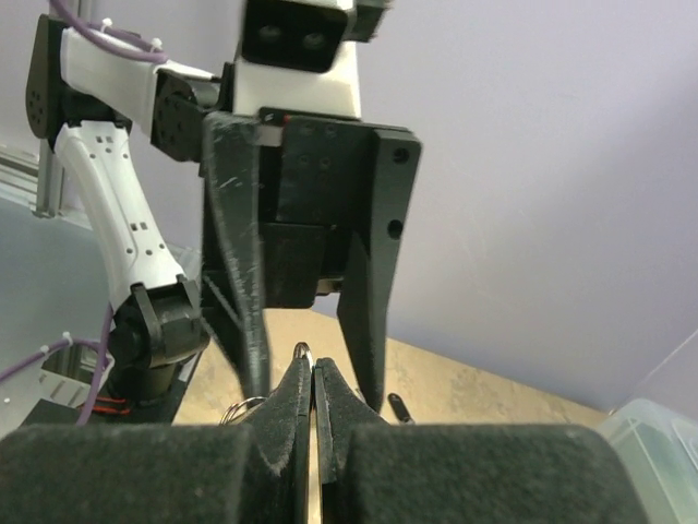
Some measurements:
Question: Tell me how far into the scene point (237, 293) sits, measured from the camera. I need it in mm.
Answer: 189 millimeters

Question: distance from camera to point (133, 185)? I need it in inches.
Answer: 18.6 inches

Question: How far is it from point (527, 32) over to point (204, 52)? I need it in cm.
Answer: 40.7 centimeters

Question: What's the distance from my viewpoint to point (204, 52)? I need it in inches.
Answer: 23.9 inches

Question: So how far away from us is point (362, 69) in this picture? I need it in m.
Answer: 0.616 meters

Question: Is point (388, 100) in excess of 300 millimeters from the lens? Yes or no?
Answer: Yes

